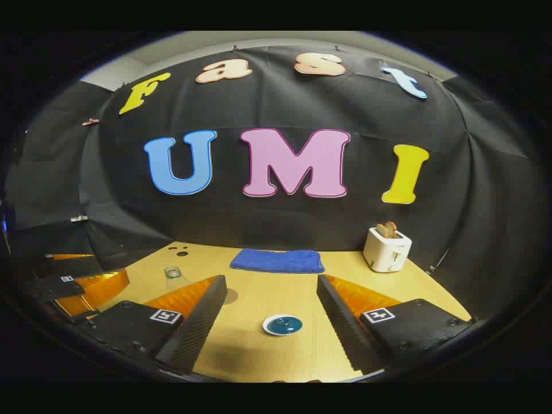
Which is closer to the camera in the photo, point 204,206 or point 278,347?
point 278,347

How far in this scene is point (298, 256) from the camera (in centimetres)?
75.3

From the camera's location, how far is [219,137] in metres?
0.660

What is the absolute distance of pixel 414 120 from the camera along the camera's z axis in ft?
1.792

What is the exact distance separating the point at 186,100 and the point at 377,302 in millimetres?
928

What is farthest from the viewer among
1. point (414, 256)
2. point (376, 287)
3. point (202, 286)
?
point (414, 256)

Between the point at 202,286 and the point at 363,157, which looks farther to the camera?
the point at 363,157

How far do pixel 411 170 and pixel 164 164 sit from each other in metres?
1.067

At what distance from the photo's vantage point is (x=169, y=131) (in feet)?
2.153

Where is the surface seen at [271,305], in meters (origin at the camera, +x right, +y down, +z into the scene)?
(-0.011, 0.318, 0.460)

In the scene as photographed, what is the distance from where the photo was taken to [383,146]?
610 millimetres

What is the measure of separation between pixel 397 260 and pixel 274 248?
1.684 ft

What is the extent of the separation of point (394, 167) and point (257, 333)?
31.39 inches

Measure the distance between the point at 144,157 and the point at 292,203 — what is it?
737 mm

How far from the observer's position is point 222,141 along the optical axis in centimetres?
66.3

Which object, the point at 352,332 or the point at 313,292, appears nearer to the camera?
the point at 352,332

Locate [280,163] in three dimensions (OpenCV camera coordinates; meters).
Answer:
(0.019, -0.187, 0.672)

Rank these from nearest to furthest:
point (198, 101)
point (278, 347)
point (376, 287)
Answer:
point (278, 347)
point (376, 287)
point (198, 101)

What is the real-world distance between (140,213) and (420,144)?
1394 mm

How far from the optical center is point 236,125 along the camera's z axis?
643mm

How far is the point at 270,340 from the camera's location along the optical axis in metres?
0.316

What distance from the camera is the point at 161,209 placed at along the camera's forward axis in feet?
2.504

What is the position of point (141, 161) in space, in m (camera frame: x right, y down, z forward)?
(-0.646, -0.253, 0.689)
